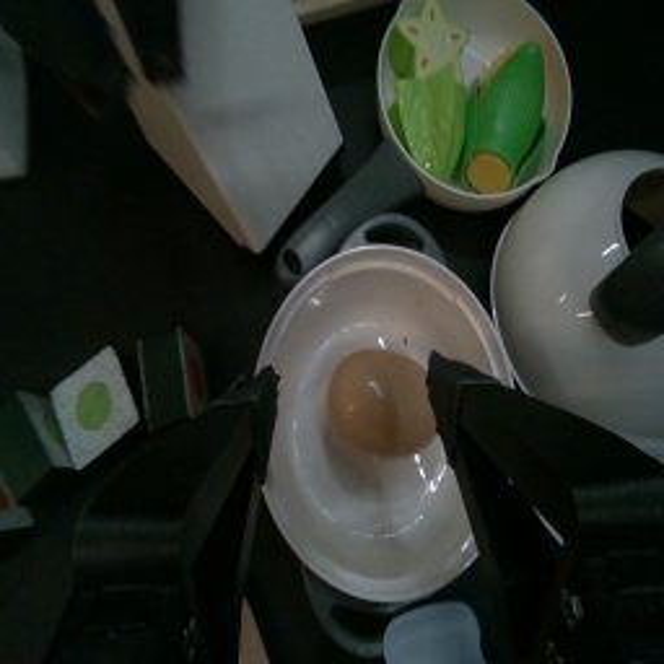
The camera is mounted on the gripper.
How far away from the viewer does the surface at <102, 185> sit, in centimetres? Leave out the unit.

26

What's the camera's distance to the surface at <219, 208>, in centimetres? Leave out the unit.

22

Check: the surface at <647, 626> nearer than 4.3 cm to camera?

nope

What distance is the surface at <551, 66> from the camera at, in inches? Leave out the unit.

9

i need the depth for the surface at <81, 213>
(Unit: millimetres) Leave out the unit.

255

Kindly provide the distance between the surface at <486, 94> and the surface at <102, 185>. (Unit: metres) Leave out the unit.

0.24

